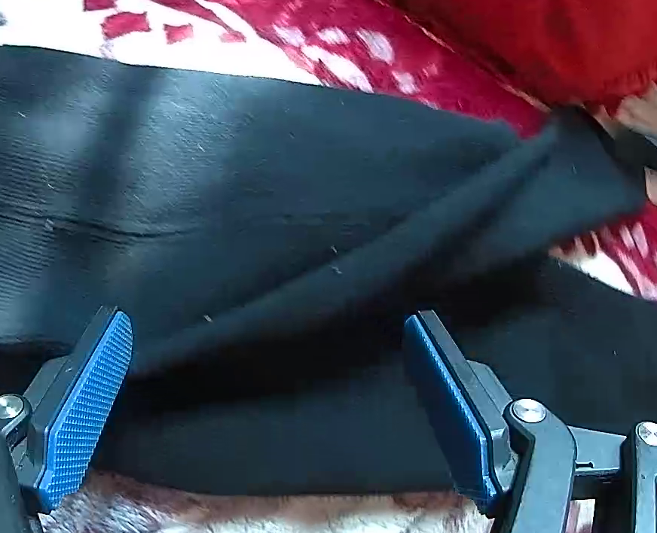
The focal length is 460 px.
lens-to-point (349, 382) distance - 177 millimeters
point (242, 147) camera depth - 181 millimeters
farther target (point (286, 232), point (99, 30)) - Point (99, 30)
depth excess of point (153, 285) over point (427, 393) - 46 millimeters
